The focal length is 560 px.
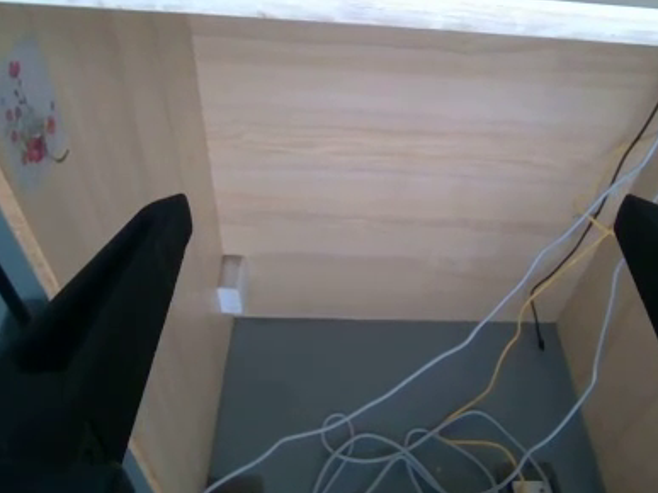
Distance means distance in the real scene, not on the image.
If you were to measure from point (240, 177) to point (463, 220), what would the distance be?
0.396 m

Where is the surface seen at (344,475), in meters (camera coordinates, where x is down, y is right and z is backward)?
(0.411, 0.031, -1.032)

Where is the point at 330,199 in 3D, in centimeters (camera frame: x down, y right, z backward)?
(-7.8, 0.6, -97.6)

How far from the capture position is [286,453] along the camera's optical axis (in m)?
1.052

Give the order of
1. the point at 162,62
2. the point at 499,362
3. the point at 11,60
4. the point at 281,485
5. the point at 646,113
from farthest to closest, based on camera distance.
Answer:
the point at 499,362 → the point at 281,485 → the point at 646,113 → the point at 162,62 → the point at 11,60

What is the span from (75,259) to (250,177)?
51.2 cm

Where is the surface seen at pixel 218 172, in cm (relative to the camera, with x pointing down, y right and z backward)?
(-11.8, -17.4, -93.1)

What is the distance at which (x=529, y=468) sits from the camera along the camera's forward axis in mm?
1037

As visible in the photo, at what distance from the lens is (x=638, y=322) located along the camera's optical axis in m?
0.932

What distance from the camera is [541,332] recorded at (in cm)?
120.1

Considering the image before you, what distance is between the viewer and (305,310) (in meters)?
1.203

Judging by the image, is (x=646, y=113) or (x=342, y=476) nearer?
(x=646, y=113)

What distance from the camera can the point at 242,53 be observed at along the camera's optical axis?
2.560 feet

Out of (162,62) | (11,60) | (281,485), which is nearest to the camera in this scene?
(11,60)

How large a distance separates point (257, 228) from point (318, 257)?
134 mm

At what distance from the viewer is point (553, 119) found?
853 millimetres

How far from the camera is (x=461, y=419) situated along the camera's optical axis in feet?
3.583

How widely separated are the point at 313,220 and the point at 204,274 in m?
0.213

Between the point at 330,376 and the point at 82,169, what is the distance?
2.573 feet

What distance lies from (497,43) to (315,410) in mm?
726

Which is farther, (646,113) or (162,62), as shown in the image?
(646,113)

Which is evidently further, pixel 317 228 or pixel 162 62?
pixel 317 228

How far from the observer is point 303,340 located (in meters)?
1.186
